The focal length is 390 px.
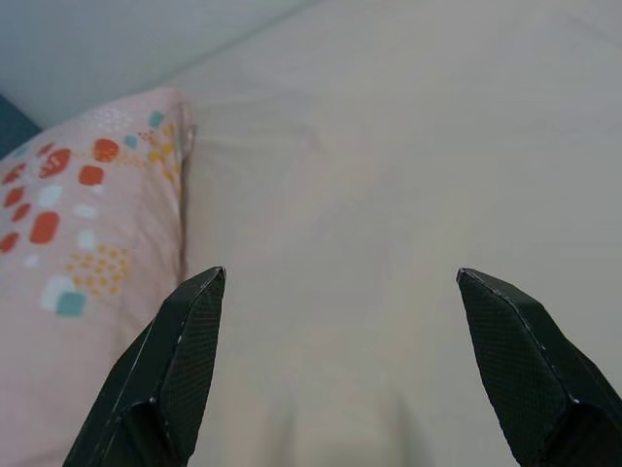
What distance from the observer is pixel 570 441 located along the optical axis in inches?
2.73

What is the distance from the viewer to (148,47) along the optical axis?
83.5 cm

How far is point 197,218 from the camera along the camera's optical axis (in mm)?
504

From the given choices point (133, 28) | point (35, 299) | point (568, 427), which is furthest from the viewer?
point (133, 28)

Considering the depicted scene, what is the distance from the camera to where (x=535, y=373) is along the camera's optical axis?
0.075 m

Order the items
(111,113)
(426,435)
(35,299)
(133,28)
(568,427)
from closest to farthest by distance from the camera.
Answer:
(568,427)
(426,435)
(35,299)
(111,113)
(133,28)

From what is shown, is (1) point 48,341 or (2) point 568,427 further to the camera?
(1) point 48,341

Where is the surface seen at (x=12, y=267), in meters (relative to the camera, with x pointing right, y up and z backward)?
(-0.265, -0.034, -0.348)

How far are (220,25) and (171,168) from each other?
48.5cm

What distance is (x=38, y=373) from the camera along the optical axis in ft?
0.949

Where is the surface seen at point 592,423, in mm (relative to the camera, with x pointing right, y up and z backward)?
(47, -33, -66)

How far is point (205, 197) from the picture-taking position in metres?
0.527

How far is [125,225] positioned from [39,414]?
0.183 metres

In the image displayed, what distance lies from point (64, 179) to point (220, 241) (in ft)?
0.576

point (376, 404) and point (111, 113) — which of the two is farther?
point (111, 113)

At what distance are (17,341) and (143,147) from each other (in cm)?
26.0

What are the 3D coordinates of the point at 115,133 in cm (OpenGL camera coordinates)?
(-23.7, 11.5, -47.6)

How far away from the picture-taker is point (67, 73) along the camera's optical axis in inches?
33.14

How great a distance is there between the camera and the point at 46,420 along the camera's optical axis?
272 mm

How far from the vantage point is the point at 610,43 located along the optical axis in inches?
14.62

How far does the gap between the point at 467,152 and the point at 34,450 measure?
15.98 inches

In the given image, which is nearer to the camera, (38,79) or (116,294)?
(116,294)

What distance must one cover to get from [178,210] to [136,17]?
0.553 m
